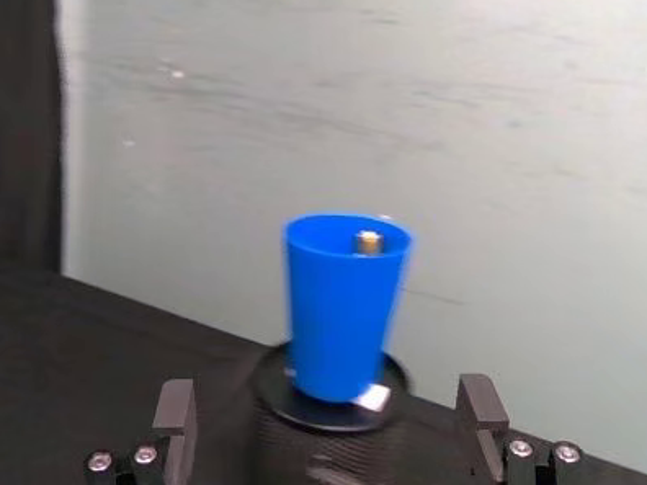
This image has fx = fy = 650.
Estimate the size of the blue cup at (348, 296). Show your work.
Actual span ≈ 9.5 cm
Opposite edges: (348, 214), (348, 400)
Span in the image = 400 - 214 = 186 px
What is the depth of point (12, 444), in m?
0.413
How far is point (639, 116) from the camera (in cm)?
64.9
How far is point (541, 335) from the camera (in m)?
0.743
